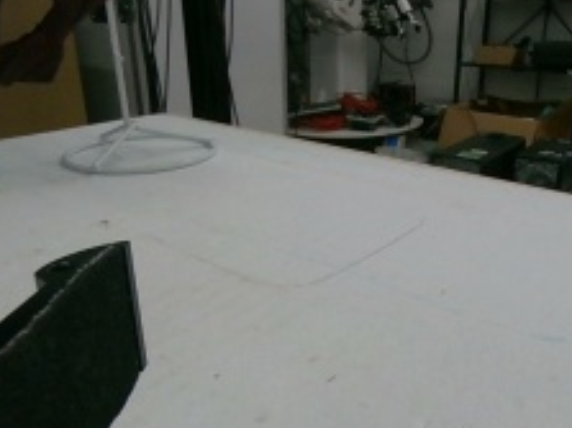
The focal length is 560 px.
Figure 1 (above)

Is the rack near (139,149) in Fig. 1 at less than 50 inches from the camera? Yes.
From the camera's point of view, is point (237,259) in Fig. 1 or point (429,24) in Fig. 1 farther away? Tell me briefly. Point (429,24) in Fig. 1, by depth.
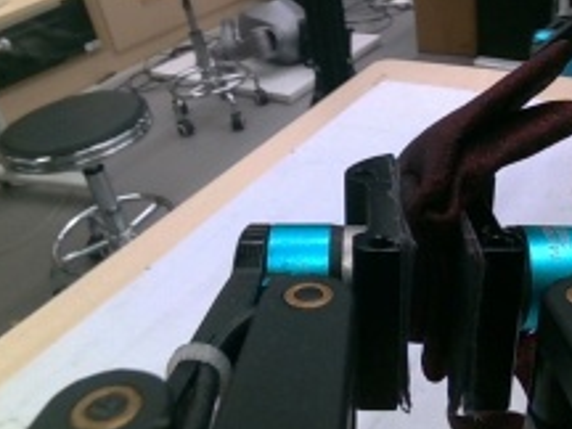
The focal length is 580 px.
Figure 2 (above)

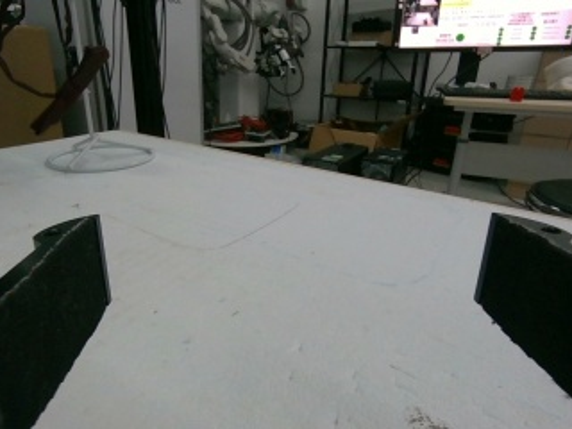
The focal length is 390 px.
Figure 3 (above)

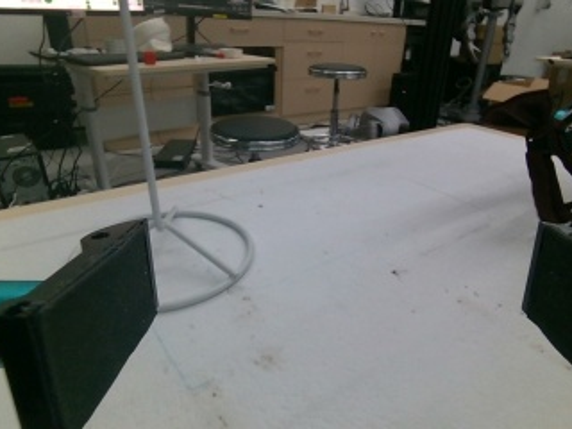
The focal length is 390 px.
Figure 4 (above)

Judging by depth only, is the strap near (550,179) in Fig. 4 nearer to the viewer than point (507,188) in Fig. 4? Yes.
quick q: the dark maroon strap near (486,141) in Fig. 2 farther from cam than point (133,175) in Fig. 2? No.
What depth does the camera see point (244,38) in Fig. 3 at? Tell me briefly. Close to 112.7 inches.
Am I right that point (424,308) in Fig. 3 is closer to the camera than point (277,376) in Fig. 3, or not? No.
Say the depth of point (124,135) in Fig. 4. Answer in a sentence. It's 72.7 inches away.
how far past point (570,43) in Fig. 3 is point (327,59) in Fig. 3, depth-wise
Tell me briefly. Close to 73.3 inches.
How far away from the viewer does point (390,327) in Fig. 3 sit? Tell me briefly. Roughly 8.3 inches.
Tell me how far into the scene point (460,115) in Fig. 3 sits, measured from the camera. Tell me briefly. About 101.5 inches from the camera.
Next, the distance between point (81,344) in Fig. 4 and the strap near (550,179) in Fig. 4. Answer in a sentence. It comes to 15.5 inches.
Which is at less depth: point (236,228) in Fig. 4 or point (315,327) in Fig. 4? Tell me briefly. Point (315,327) in Fig. 4, I think.
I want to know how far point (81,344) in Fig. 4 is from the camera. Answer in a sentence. I'd estimate 2.5 inches.
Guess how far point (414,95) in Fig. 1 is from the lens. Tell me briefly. About 131.5 inches from the camera.
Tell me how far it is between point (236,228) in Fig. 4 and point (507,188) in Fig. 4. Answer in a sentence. It's about 13.0 inches.
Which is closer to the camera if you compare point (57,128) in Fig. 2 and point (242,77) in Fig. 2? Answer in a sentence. It looks like point (57,128) in Fig. 2 is nearer.
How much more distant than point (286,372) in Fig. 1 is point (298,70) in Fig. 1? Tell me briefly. by 110.2 inches
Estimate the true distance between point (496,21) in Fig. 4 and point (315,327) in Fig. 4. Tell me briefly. Around 158.5 inches, point to point.
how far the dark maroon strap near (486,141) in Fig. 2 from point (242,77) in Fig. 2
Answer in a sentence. It comes to 91.8 inches.
